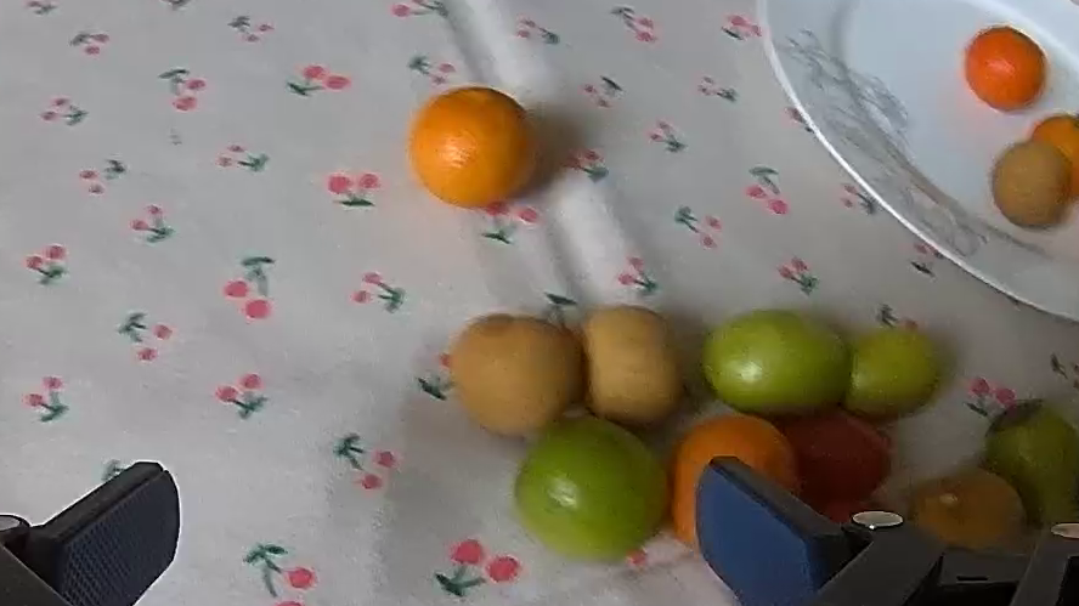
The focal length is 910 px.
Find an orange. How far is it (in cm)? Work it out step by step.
Pixel: (472, 152)
Edges: (410, 159), (529, 137)
Apparent span = √((529 − 410)² + (159 − 137)²) = 121 px
Actual span ≈ 3.2 cm
Depth = focal length × actual span / apparent span = 910 × 3.2 / 121 = 24.1 cm
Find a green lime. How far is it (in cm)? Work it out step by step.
Pixel: (593, 491)
Edges: (551, 549), (633, 435)
Apparent span = √((633 − 551)² + (549 − 435)²) = 140 px
Actual span ≈ 2.9 cm
Depth = focal length × actual span / apparent span = 910 × 2.9 / 140 = 18.9 cm
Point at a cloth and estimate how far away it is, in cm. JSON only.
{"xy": [60, 190], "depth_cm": 24.0}
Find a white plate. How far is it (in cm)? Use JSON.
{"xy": [869, 15], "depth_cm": 31.5}
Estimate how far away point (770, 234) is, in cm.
25.2
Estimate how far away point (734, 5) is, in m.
0.32
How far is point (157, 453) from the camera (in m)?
0.20
